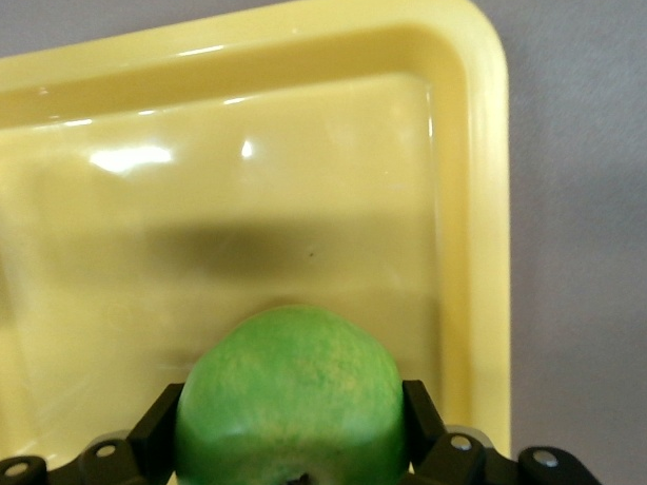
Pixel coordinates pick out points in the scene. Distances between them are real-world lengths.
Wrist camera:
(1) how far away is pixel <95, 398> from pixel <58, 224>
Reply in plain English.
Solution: From pixel <58, 224> to pixel <95, 398> it is 0.103 meters.
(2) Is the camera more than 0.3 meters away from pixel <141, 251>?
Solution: no
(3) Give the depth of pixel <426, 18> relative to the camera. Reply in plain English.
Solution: Looking through the camera, pixel <426, 18> is about 0.136 meters away.
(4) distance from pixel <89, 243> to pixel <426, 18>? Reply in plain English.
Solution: Measured in 3D, the distance from pixel <89, 243> to pixel <426, 18> is 0.194 meters.
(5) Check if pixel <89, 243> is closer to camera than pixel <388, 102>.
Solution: no
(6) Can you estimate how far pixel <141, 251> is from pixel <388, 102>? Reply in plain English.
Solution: As the crow flies, pixel <388, 102> to pixel <141, 251> is 0.142 meters.
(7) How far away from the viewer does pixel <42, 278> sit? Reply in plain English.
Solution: From where the picture was taken, pixel <42, 278> is about 0.228 meters away.
